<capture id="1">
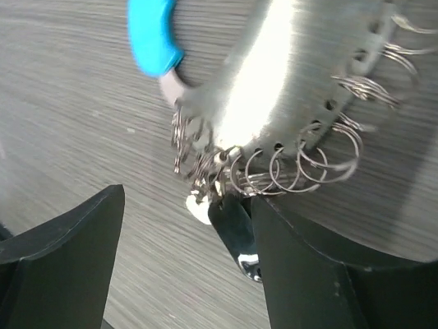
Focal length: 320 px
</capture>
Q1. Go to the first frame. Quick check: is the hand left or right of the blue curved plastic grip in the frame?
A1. right

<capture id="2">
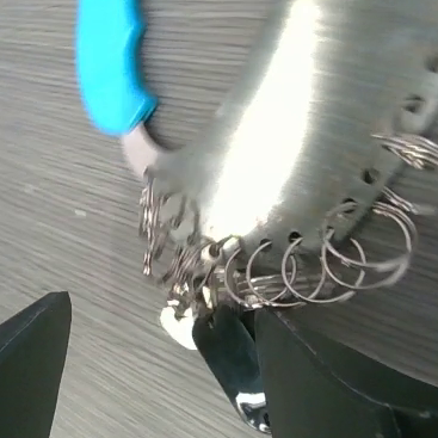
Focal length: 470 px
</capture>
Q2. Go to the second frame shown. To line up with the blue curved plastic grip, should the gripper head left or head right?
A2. left

